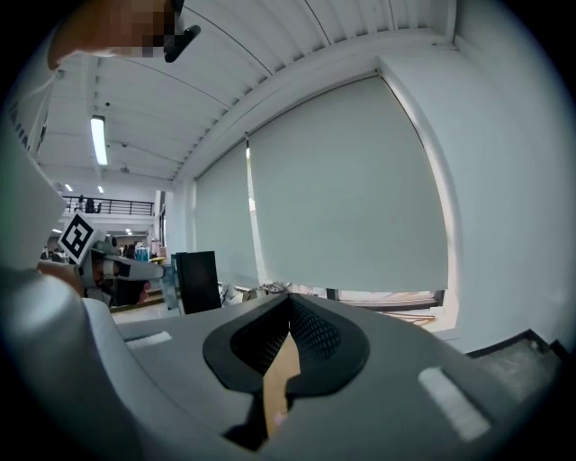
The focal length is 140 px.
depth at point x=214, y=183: 7 ft
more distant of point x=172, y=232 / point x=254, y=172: point x=172, y=232
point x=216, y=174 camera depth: 7 ft
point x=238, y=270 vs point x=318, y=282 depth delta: 2 ft
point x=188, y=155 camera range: 7 ft
